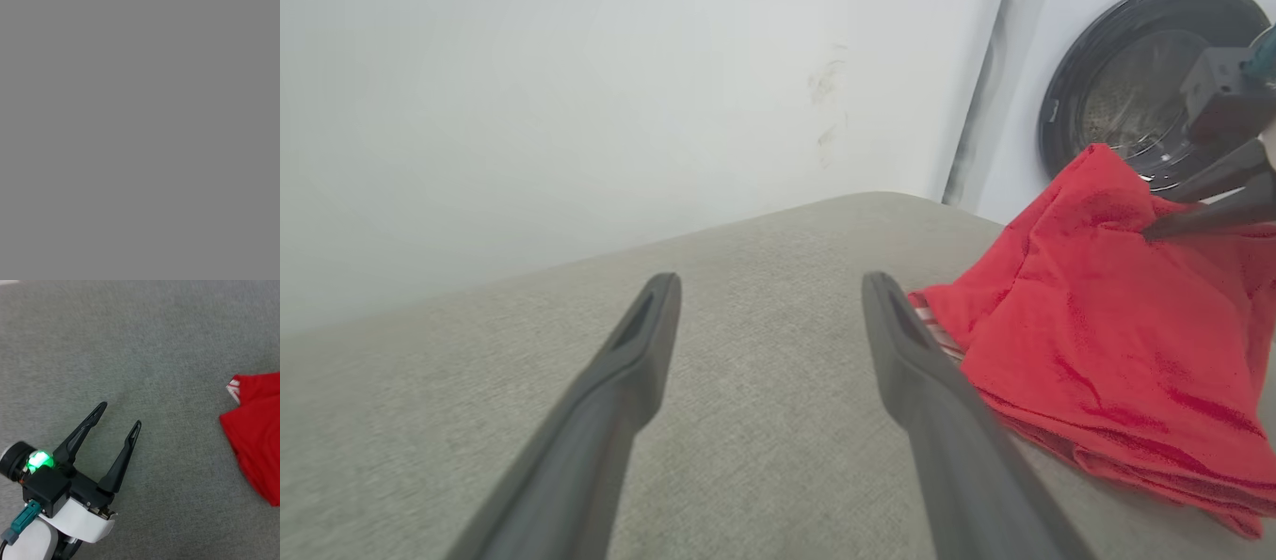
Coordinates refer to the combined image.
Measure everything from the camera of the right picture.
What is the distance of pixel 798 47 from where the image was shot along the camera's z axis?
2.201ft

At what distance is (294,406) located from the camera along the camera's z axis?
0.21 meters

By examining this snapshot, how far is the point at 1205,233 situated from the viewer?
27.3 centimetres

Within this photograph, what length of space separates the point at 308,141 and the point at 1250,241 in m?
0.69

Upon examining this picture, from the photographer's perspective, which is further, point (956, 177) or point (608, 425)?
point (956, 177)

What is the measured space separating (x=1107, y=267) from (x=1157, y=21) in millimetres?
932

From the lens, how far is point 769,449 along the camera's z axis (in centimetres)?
21.6

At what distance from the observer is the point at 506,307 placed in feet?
1.00

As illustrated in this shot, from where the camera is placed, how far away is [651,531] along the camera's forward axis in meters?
0.18

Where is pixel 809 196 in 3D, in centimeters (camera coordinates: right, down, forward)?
(5.7, -15.0, 82.6)

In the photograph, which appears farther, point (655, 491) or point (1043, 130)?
point (1043, 130)

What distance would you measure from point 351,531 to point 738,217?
23.68 inches

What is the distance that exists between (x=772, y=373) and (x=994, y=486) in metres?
0.20

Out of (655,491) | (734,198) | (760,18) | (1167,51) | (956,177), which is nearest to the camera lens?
(655,491)

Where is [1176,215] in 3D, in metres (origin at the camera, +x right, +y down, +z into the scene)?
(0.253, -0.041, 0.280)

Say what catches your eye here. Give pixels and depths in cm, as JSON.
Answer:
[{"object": "plain pale wall", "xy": [466, 71], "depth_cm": 41.5}, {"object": "white washing machine", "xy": [1013, 118], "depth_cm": 103.8}]

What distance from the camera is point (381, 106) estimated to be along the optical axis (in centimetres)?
38.4

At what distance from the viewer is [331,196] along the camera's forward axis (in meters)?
0.39
